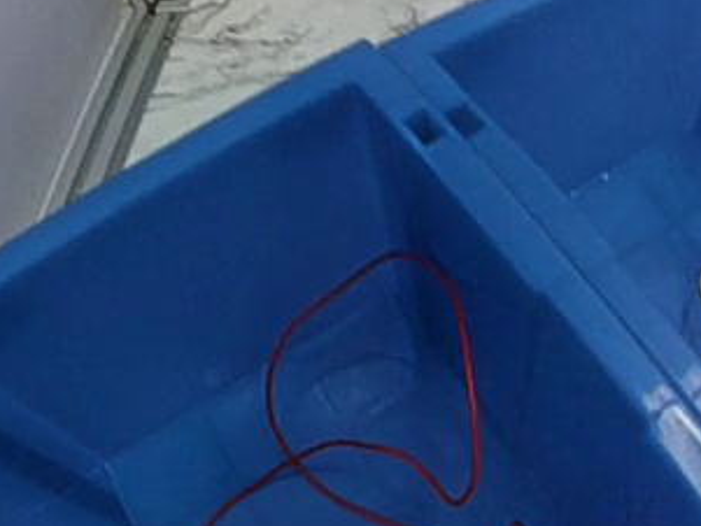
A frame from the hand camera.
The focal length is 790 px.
1. Would you say pixel (397, 285) or pixel (697, 427) is farther from the camera?
pixel (397, 285)
2. the depth at pixel (639, 36) (millimetres)? Leave out the unit.
250
3. how far between pixel (697, 427) and pixel (196, 187)
(in millimetres) Leave out the unit.
132
4. How far are pixel (541, 510) and pixel (522, 410) from each other (millimetres)? Leave out the unit.
45
